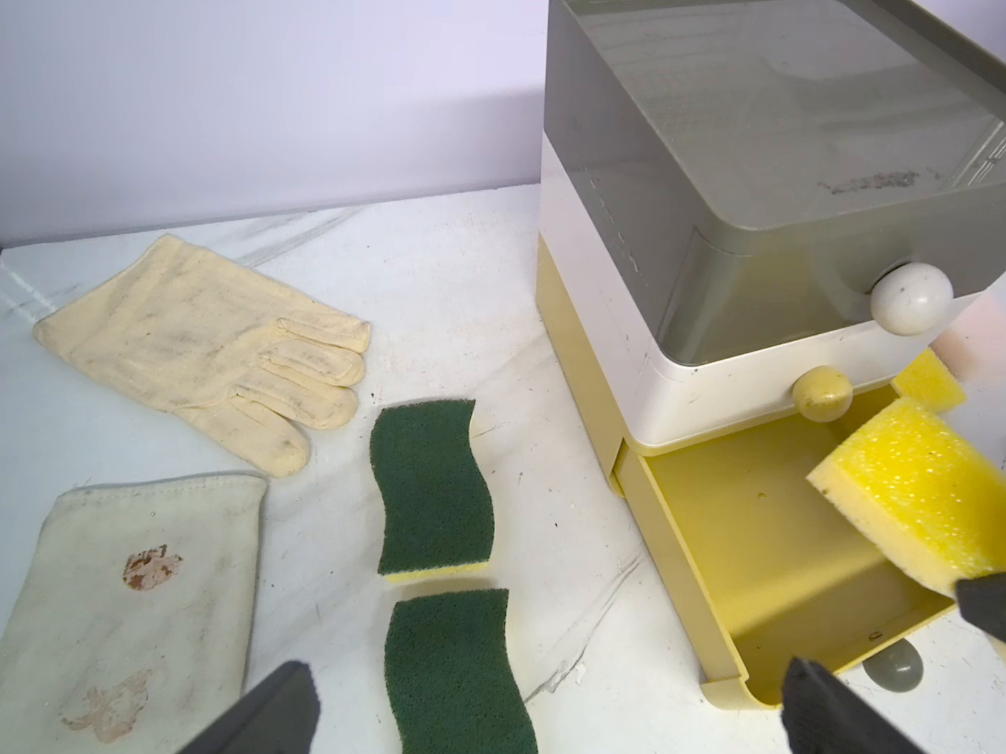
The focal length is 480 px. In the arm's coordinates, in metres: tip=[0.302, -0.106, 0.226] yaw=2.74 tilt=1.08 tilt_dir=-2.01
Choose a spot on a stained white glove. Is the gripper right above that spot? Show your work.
Stained white glove: at (103, 610)
Where the gripper would land: (533, 741)
Offset right in the picture ≈ -0.254 m
Offset up in the picture ≈ 0.063 m
Picture right, in the arm's axes = (cos(yaw), sin(yaw)) = (cos(2.74), sin(2.74)) = (-0.920, 0.391)
Picture up, in the arm's axes = (-sin(yaw), cos(yaw)) = (-0.391, -0.920)
Move = offset right × picture right + offset up × picture up = -0.254 × (-0.920, 0.391) + 0.063 × (-0.391, -0.920) = (0.209, -0.157) m
Target = tip + move = (0.302, -0.106) + (0.209, -0.157) = (0.511, -0.263) m
Length of the move = √(0.209² + (-0.157)²) = 0.261 m
Lined up (within 0.02 m)? 0.261 ≥ 0.02, so no
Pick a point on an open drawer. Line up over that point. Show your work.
Open drawer: at (736, 528)
Where the gripper would land: (533, 741)
Offset right in the picture ≈ 0.137 m
Offset up in the picture ≈ 0.117 m
Picture right, in the arm's axes = (cos(yaw), sin(yaw)) = (cos(2.74), sin(2.74)) = (-0.920, 0.391)
Picture up, in the arm's axes = (-sin(yaw), cos(yaw)) = (-0.391, -0.920)
Move = offset right × picture right + offset up × picture up = 0.137 × (-0.920, 0.391) + 0.117 × (-0.391, -0.920) = (-0.172, -0.054) m
Target = tip + move = (0.302, -0.106) + (-0.172, -0.054) = (0.130, -0.160) m
Length of the move = √((-0.172)² + (-0.054)²) = 0.180 m
Already lined up (within 0.02 m)? 0.180 ≥ 0.02, so no
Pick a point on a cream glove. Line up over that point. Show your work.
Cream glove: at (200, 349)
Where the gripper would land: (533, 741)
Offset right in the picture ≈ -0.265 m
Offset up in the picture ≈ 0.243 m
Picture right, in the arm's axes = (cos(yaw), sin(yaw)) = (cos(2.74), sin(2.74)) = (-0.920, 0.391)
Picture up, in the arm's axes = (-sin(yaw), cos(yaw)) = (-0.391, -0.920)
Move = offset right × picture right + offset up × picture up = -0.265 × (-0.920, 0.391) + 0.243 × (-0.391, -0.920) = (0.149, -0.327) m
Target = tip + move = (0.302, -0.106) + (0.149, -0.327) = (0.451, -0.433) m
Length of the move = √(0.149² + (-0.327)²) = 0.359 m
Already lined up (within 0.02 m)? 0.359 ≥ 0.02, so no
